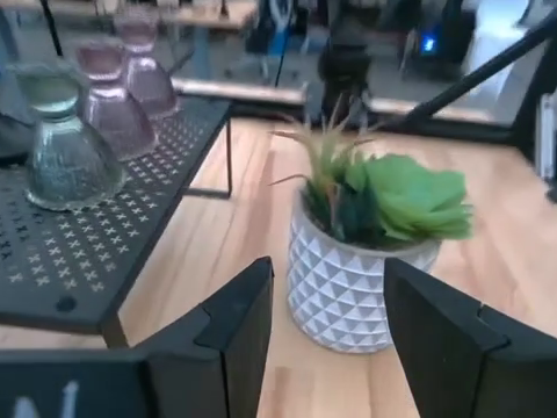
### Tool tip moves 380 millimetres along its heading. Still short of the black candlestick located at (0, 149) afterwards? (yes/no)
No

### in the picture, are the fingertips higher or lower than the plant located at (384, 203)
Lower

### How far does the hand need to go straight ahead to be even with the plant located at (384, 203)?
158 millimetres

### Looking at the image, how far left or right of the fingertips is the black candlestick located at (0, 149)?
Left: 251 millimetres

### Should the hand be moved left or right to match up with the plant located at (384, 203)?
Right

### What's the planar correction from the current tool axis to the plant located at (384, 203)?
Right: 52 millimetres, then down: 30 millimetres

